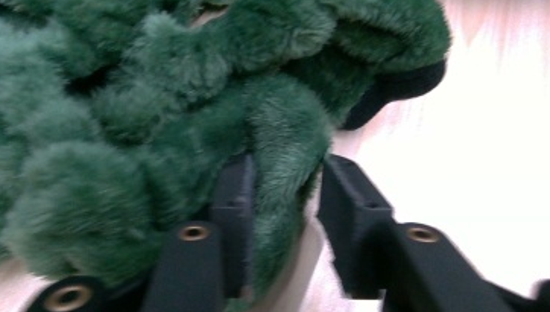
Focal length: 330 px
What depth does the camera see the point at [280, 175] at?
The camera is 3.7 inches from the point at [280, 175].
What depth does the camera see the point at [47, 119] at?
The camera is 2.8 inches from the point at [47, 119].
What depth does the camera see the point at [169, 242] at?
The camera is 2.4 inches from the point at [169, 242].
